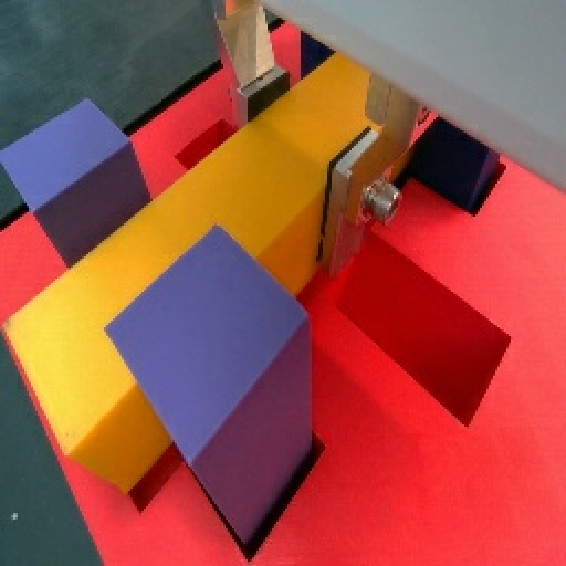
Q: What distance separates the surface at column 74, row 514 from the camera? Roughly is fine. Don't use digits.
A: sixteen centimetres
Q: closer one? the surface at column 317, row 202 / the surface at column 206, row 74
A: the surface at column 317, row 202
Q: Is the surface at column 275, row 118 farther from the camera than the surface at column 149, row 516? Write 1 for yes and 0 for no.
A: 1
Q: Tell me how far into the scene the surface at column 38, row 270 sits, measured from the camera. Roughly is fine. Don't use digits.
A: sixteen centimetres
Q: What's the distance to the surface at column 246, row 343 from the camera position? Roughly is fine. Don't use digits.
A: six centimetres
